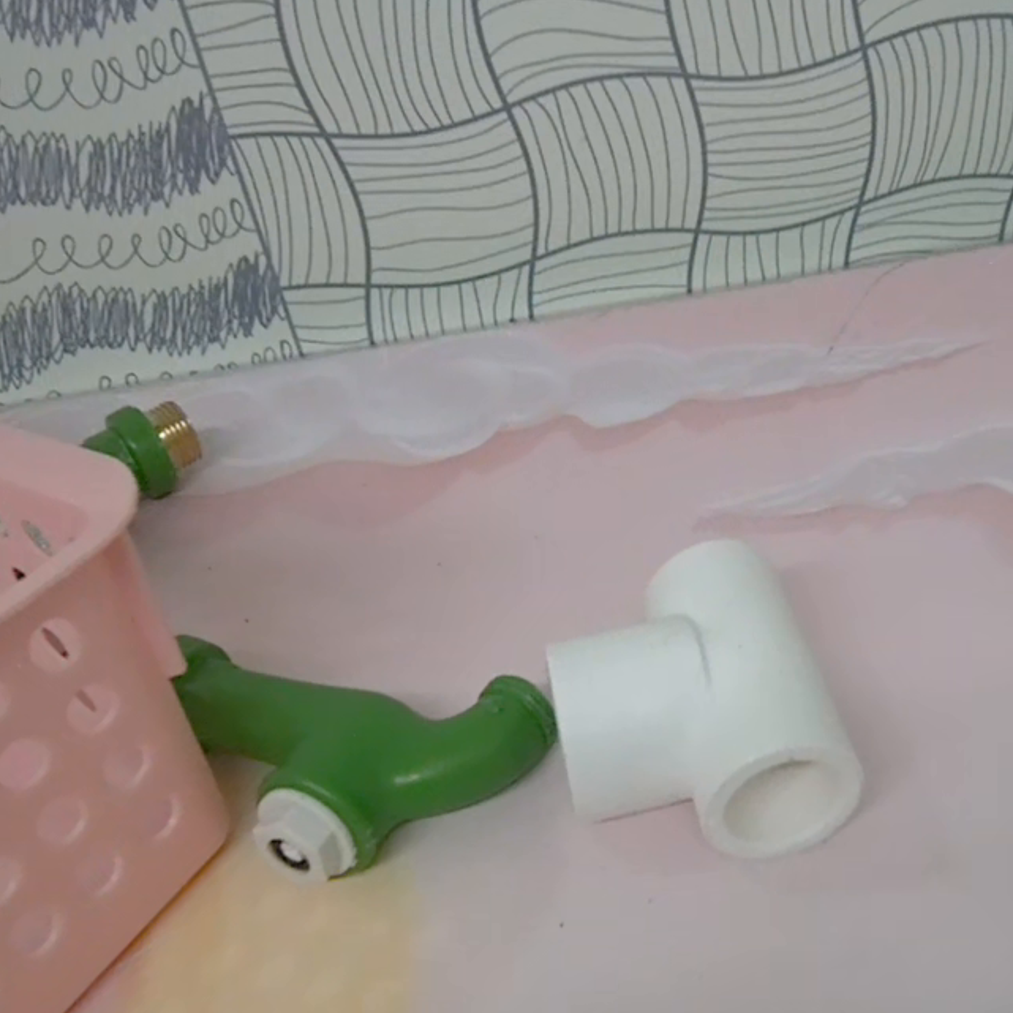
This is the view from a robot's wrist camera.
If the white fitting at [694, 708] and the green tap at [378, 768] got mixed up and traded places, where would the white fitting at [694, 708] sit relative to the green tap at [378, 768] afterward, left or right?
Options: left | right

left

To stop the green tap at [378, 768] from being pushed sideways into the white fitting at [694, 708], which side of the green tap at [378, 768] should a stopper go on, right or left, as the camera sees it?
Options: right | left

right

